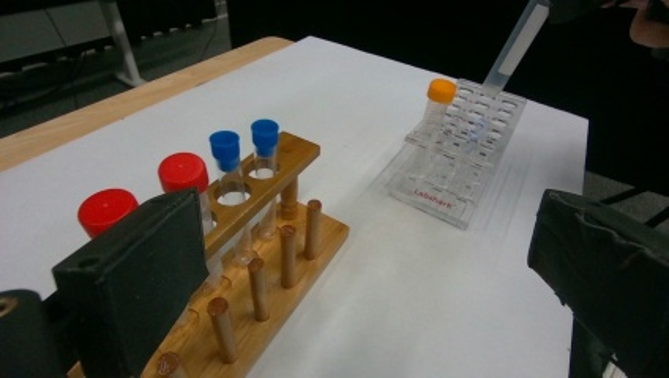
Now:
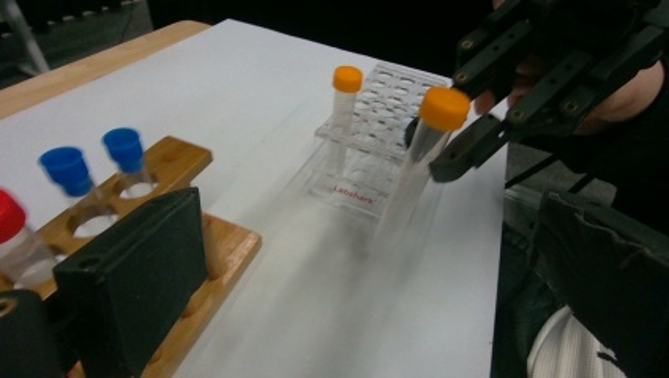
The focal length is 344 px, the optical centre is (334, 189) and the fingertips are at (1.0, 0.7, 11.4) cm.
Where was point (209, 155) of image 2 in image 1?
[318, 149]
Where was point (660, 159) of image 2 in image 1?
out of view
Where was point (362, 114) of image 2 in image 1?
[445, 124]
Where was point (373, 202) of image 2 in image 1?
[451, 206]
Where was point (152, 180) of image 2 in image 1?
[276, 166]
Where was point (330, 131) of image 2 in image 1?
[418, 137]
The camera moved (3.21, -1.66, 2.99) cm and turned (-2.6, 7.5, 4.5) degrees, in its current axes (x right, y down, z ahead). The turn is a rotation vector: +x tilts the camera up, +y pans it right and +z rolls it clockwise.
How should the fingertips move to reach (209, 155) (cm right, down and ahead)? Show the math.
In image 1: (318, 149)
Lens distortion: small
Without the rotation = (318, 149) rotated by (2.6, -7.5, -4.5) degrees = (268, 136)
Parallax in x = 268 - 209 = 59 px
Pixels from centre = 268 - 334 = -66 px
Depth = (focal length · move right - pixels from centre · move ahead) / parallax = (344 · 3.21 - (-66) · 2.99) / 59 = (1104.24 - (-197.34)) / 59 = 1301.58 / 59 = 22.1 cm
Right of the camera = (x - centre x) · depth / focal length = (209 - 334) · 22.1 / 344 = -8.0 cm
Down from the camera = (y - centre y) · depth / focal length = (155 - 189) · 22.1 / 344 = -2.2 cm
From the fingertips = (right, down, depth) - fingertips = (-8.0, -2.2, 22.1) - (1.0, 0.7, 11.4) = (-9.0, -2.9, 10.7) cm
Would the fingertips close on that exact spot? no
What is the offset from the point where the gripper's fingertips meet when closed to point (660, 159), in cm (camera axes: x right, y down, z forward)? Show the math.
In image 1: out of view, so can't triangulate
Estimated depth ≈ 24.4 cm
Right of the camera ≈ 23.4 cm
Down from the camera ≈ -2.1 cm
From the fingertips = (right, down, depth) - fingertips = (23.4, -2.1, 24.4) - (1.0, 0.7, 11.4) = (22.4, -2.8, 13.0) cm
Would the fingertips close on that exact spot? no
